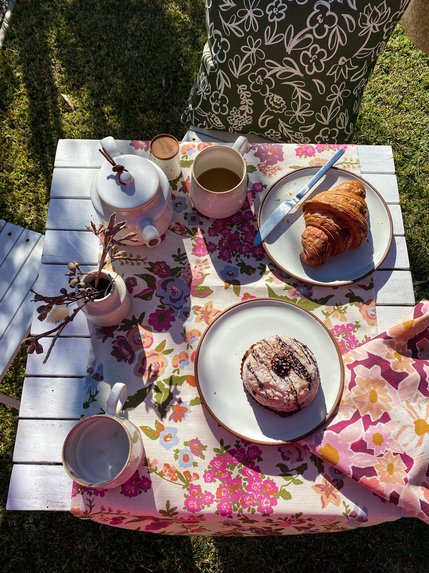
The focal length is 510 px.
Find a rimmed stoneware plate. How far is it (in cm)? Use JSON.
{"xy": [229, 380], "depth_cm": 70.2}
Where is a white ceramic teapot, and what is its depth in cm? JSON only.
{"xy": [132, 194], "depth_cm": 68.6}
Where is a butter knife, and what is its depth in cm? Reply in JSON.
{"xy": [292, 201], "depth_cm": 80.8}
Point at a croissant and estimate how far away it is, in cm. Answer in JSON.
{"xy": [334, 223], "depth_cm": 74.4}
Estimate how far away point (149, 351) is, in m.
0.73
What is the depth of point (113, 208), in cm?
68.2
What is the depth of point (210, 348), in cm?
71.7
